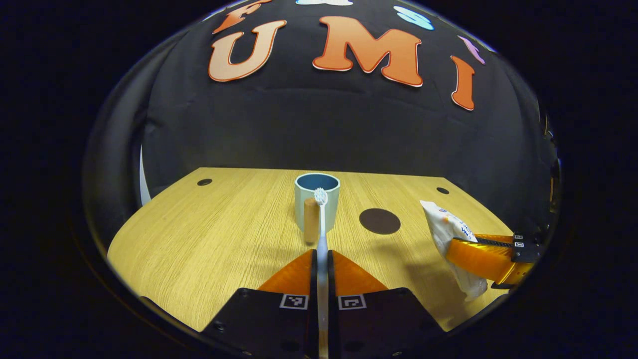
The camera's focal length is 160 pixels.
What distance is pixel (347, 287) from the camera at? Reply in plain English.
Around 2.5 inches.
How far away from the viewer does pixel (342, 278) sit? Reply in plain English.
Close to 2.8 inches.
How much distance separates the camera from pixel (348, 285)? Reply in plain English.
Somewhere near 2.6 inches.
